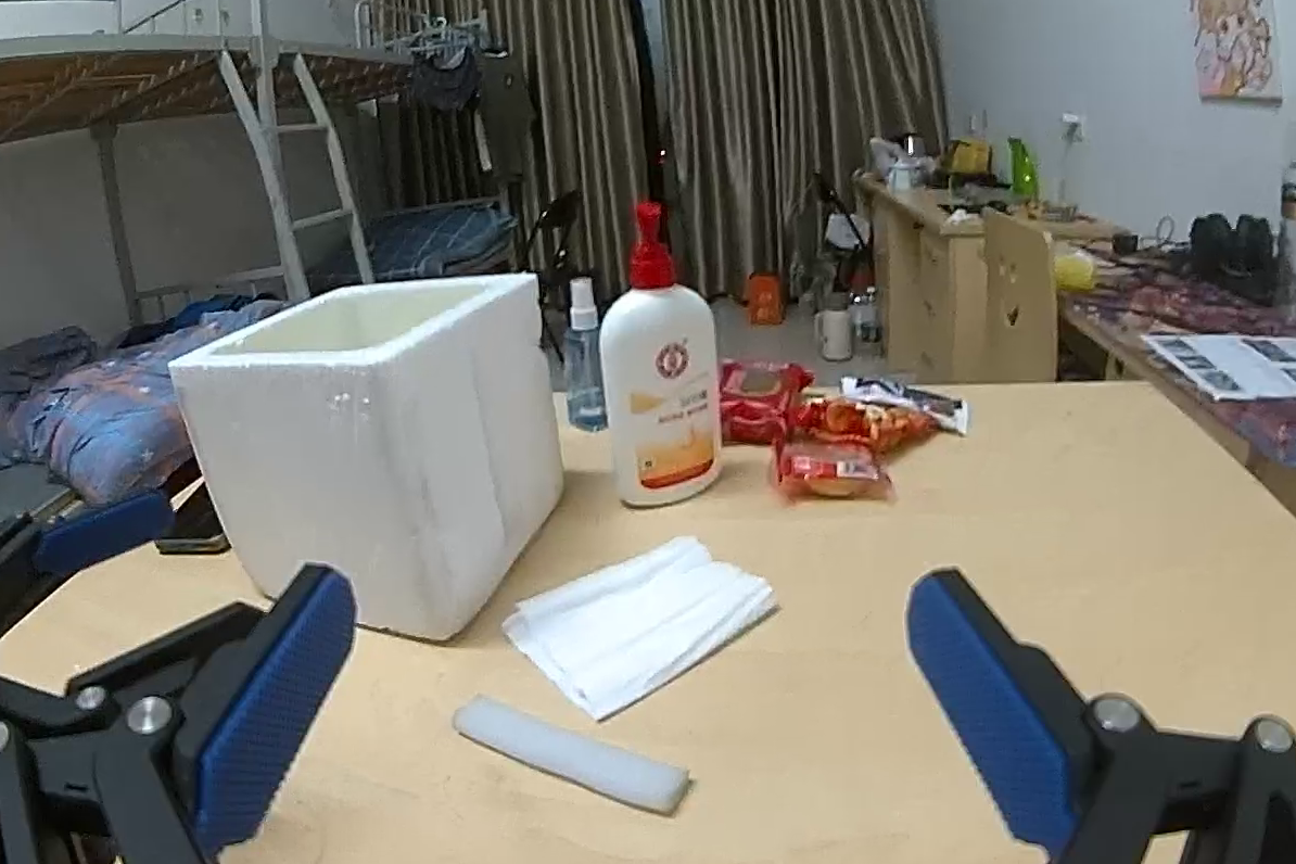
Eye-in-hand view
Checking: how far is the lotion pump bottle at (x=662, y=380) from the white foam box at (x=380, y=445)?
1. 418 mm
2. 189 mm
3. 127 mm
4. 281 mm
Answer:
2
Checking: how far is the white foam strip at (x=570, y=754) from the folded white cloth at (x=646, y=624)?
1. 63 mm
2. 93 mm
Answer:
2
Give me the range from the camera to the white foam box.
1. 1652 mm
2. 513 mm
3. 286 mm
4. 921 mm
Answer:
3
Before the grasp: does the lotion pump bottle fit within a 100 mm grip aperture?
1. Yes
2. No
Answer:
1
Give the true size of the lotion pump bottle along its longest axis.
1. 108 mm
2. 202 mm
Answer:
2
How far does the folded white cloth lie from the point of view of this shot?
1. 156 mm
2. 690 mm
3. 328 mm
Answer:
3
